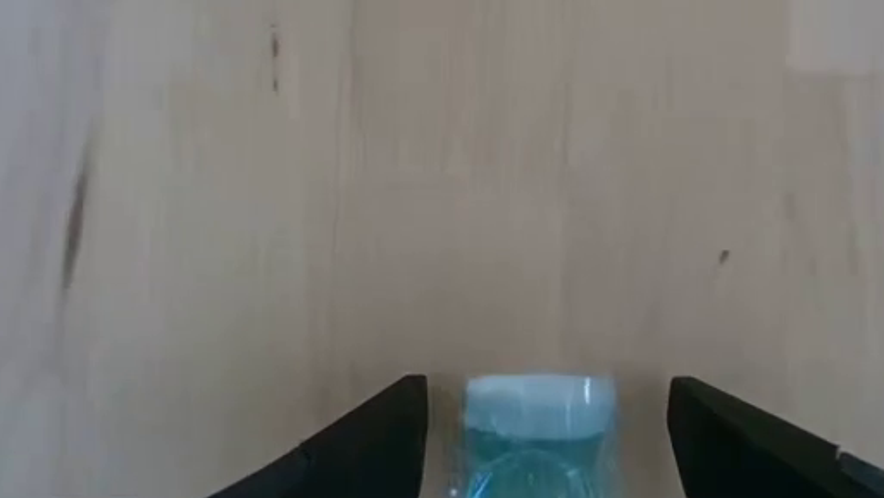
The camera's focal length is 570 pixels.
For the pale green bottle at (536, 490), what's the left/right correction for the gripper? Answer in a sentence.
In the left-right direction, the pale green bottle at (536, 490) is displaced from the claw by 0.2 centimeters left.
